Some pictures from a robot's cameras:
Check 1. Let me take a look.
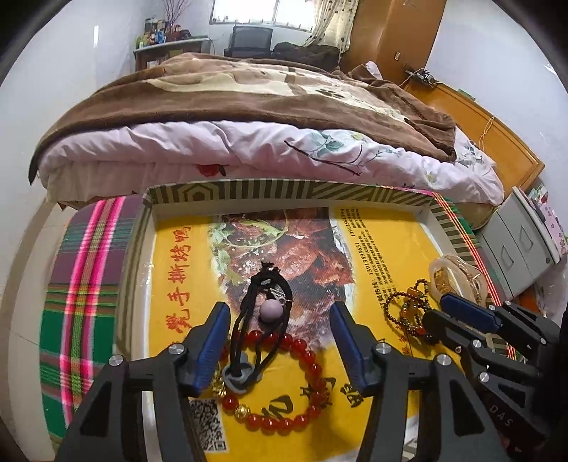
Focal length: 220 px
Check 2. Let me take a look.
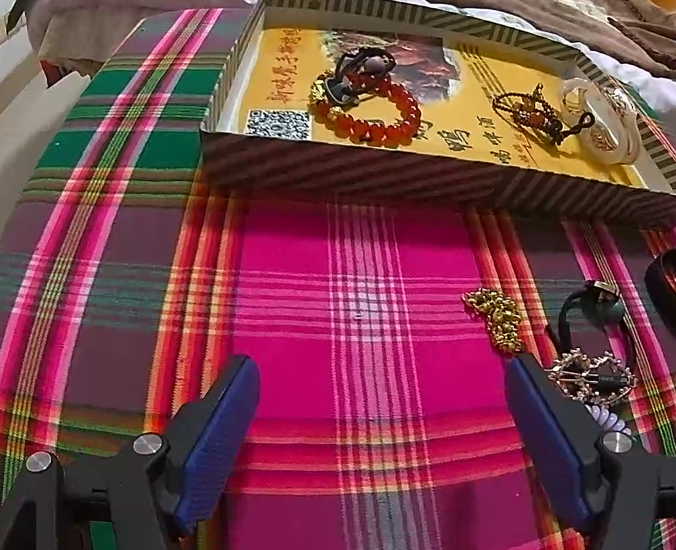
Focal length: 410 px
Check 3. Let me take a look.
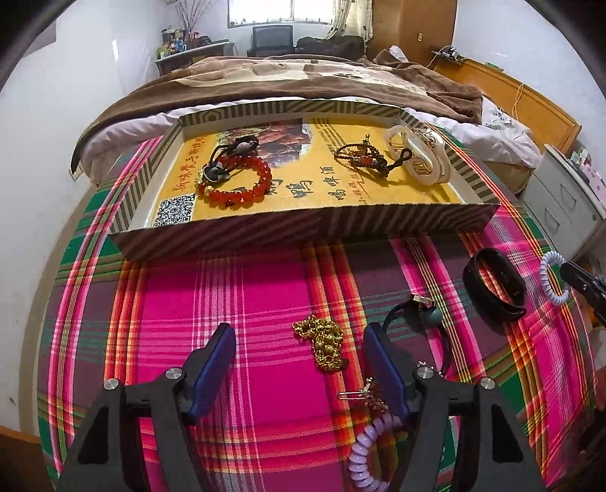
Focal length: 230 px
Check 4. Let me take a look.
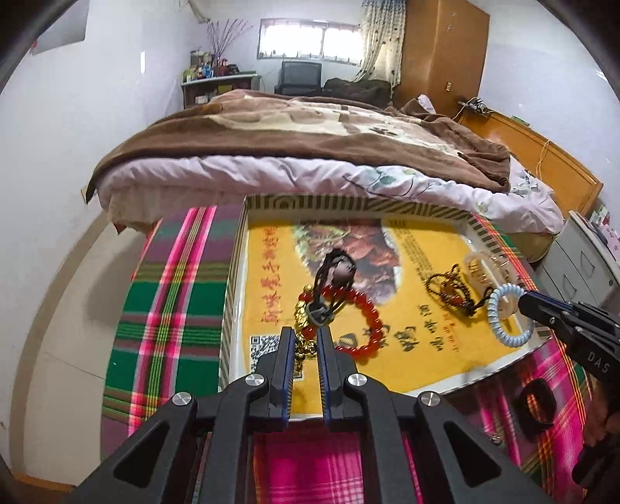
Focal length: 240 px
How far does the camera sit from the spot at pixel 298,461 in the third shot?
Close to 8.5 centimeters.
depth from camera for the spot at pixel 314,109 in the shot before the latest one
Estimated at 27.5 centimeters.
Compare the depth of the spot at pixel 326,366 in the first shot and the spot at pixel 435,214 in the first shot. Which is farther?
The spot at pixel 435,214 in the first shot lies farther out.
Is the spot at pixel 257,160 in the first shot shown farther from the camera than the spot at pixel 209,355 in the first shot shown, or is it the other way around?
The spot at pixel 257,160 in the first shot shown is the farther one.
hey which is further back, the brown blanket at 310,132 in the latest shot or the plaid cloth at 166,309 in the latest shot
The brown blanket is more distant.
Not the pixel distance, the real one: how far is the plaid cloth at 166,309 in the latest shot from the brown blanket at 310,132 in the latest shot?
76.0 centimeters
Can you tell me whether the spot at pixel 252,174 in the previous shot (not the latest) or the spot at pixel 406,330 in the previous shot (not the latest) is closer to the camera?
The spot at pixel 406,330 in the previous shot (not the latest), it seems.
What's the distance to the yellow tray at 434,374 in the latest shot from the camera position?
Around 16.4 centimeters.
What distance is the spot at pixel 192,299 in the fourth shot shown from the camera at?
Approximately 19.9 centimeters.
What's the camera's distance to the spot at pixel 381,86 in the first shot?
Looks like 120.7 centimeters.
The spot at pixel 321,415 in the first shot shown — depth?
Somewhere near 10.9 centimeters.
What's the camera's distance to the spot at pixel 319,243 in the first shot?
19.0 centimeters or so.
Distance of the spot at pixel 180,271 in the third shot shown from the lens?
About 14.5 centimeters from the camera.
